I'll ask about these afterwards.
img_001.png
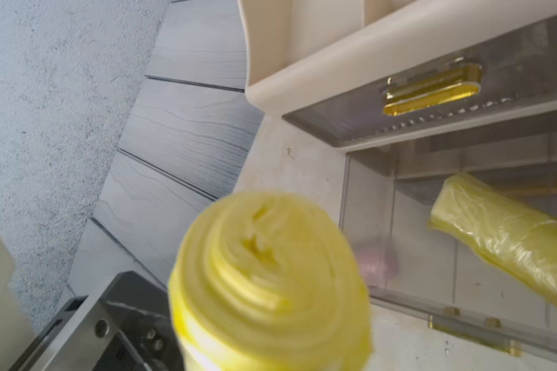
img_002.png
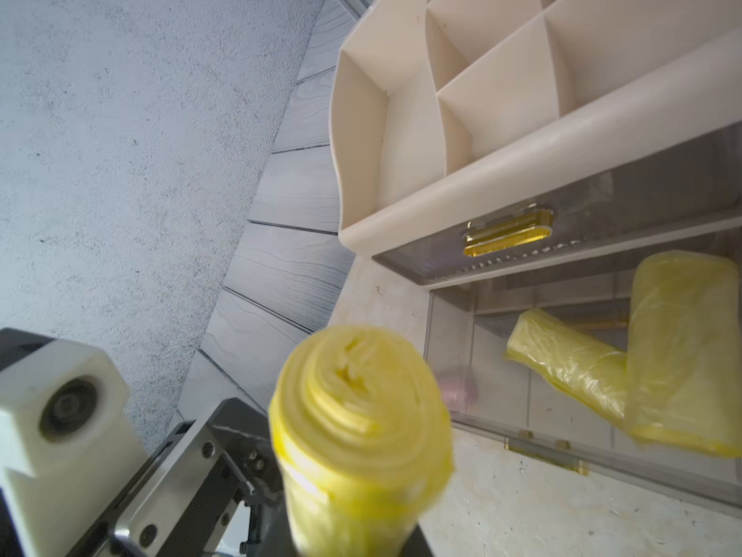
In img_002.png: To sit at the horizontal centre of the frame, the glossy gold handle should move left.
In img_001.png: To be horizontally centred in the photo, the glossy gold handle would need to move left.
